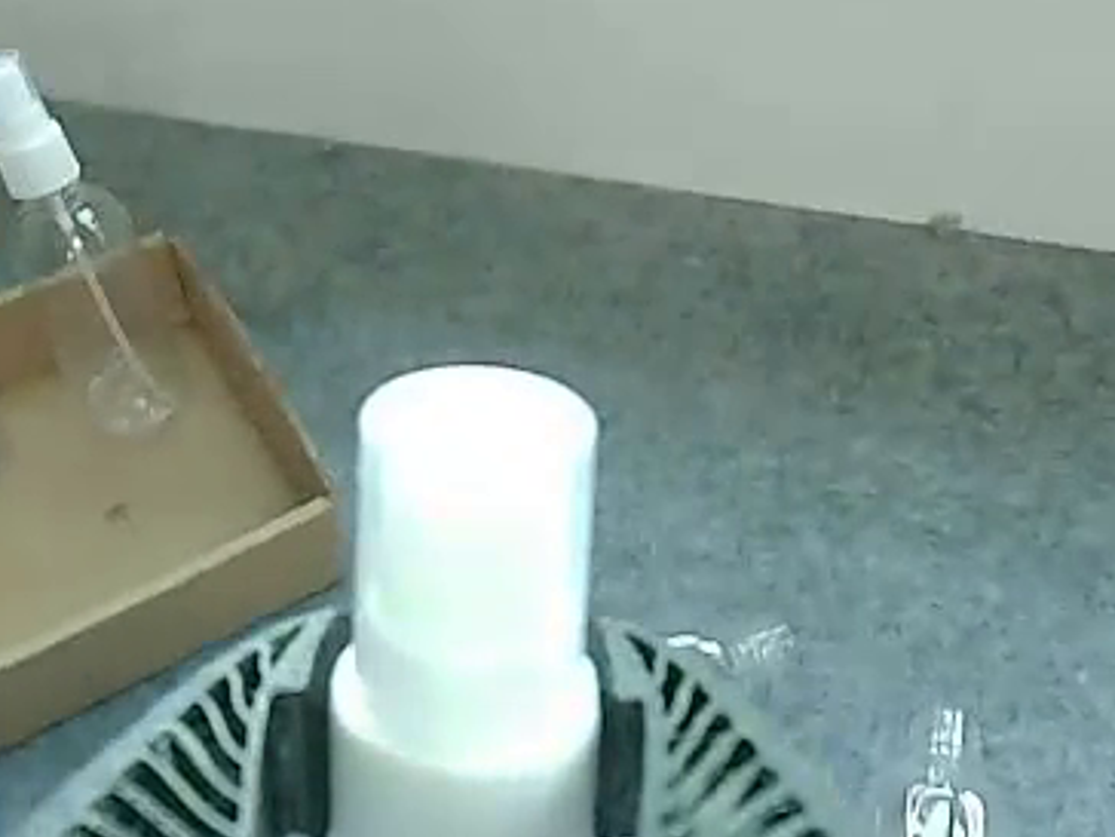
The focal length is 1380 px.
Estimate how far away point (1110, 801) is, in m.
0.396
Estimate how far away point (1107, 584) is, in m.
0.443
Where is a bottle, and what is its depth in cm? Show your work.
Location: (111, 320)
Edge pixels: (19, 262), (130, 217)
Size in pixels = √((130 − 19)² + (262 − 217)²) = 120 px
Physical size ≈ 3.8 cm
Depth = focal length × physical size ÷ size in pixels = 1380 × 3.8 ÷ 120 = 43.7 cm
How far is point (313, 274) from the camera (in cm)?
55.5
